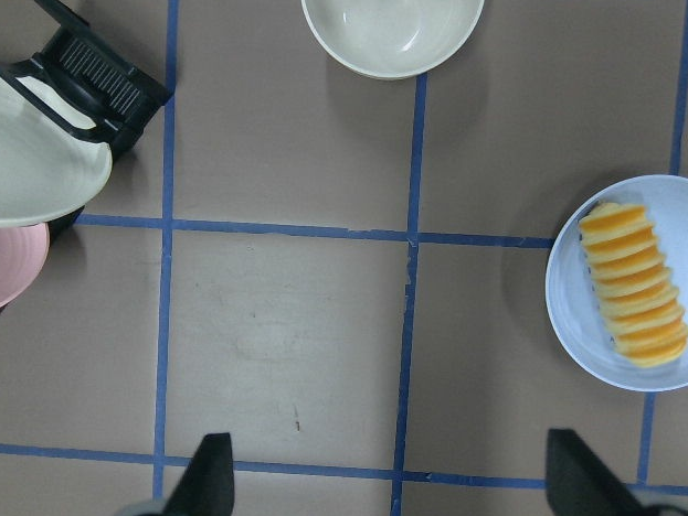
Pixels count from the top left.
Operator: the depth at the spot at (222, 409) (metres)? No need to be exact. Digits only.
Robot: 0.52
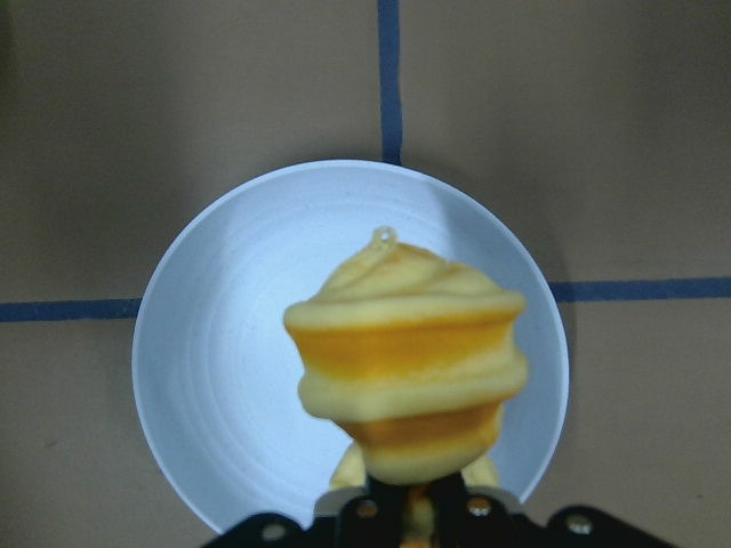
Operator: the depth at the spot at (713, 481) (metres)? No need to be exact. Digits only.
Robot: 0.27
